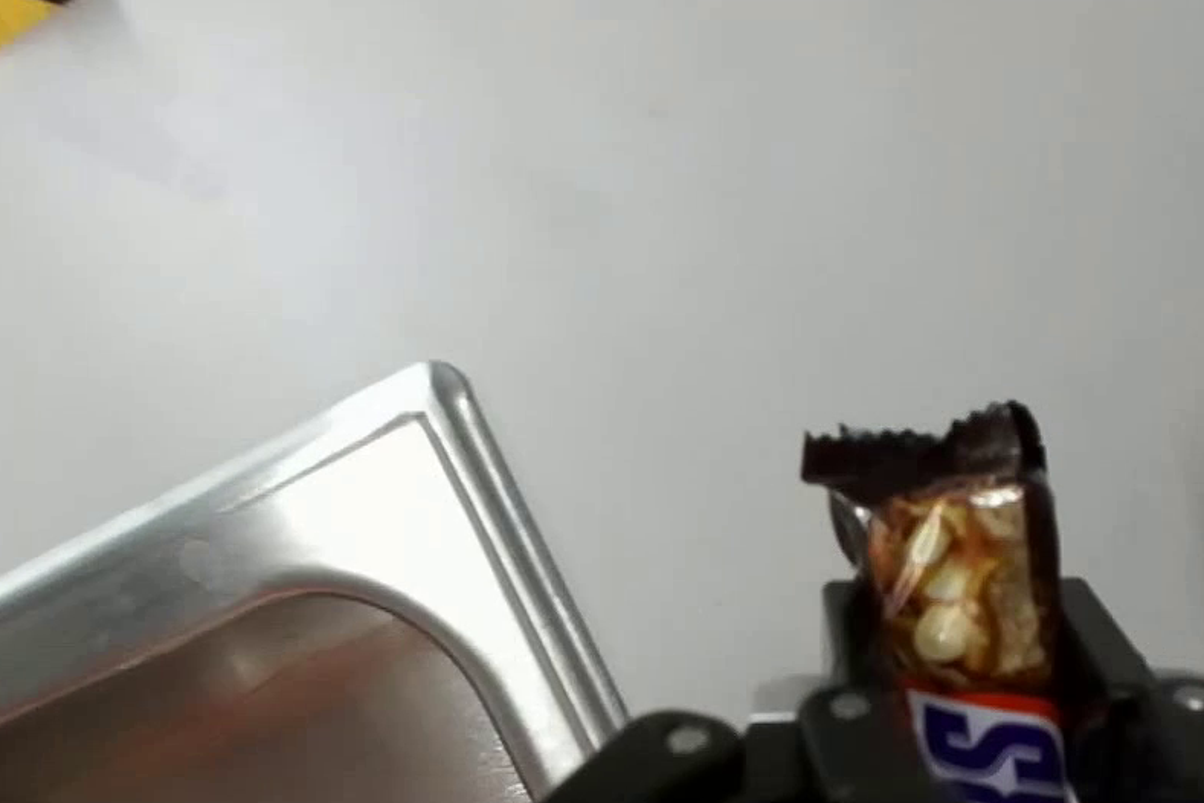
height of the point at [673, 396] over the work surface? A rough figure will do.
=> Its height is 0.00 m.
